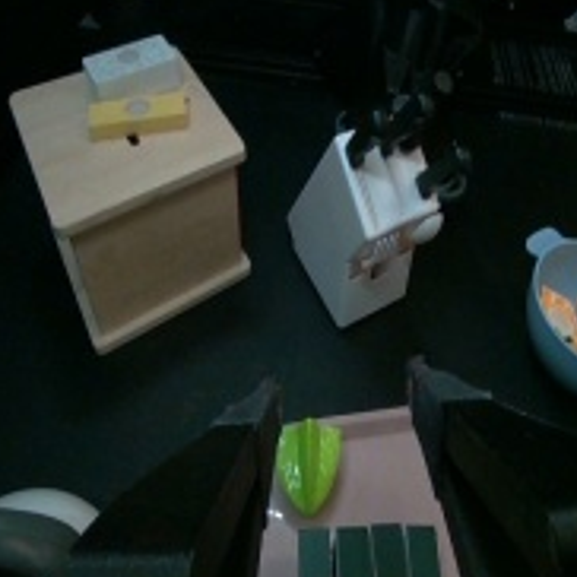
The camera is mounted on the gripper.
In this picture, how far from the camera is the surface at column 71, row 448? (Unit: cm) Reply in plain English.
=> 38.5 cm from the camera.
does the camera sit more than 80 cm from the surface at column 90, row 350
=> no
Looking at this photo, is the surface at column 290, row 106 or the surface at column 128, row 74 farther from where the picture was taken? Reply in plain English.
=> The surface at column 290, row 106, I'd say.
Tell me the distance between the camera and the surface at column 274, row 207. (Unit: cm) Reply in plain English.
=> It's 52.7 cm away.
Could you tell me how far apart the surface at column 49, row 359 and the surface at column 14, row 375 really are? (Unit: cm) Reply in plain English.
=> Looks like 2.6 cm.
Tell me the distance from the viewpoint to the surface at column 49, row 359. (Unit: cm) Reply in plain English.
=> Approximately 42.7 cm.
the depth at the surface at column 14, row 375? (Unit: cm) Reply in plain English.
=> The surface at column 14, row 375 sits about 41.9 cm away.
